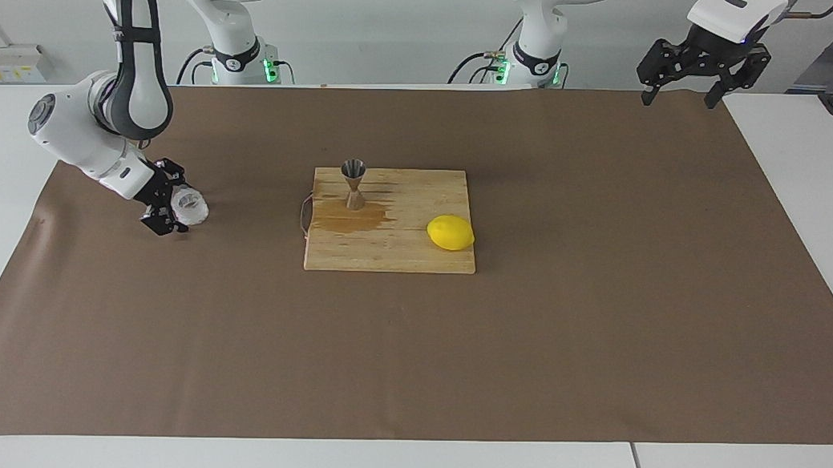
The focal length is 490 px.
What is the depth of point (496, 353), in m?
0.86
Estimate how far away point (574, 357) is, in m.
0.86
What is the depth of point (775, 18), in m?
0.55
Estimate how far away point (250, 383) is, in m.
0.83
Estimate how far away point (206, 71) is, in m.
1.36
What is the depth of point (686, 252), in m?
0.99
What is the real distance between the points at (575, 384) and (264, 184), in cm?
71.3
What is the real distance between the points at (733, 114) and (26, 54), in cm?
235.1
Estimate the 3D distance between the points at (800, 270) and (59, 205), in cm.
150.5
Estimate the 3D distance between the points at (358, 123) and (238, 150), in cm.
28.8
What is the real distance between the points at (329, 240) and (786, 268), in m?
0.90
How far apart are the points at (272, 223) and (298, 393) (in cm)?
34.0
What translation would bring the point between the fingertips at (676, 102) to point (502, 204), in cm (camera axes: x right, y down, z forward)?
-17.5, 16.7, 32.2
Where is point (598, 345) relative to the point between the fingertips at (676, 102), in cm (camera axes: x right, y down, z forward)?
-4.9, 40.9, 14.7
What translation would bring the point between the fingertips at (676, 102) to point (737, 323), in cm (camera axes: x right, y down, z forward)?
22.1, 37.8, 17.6
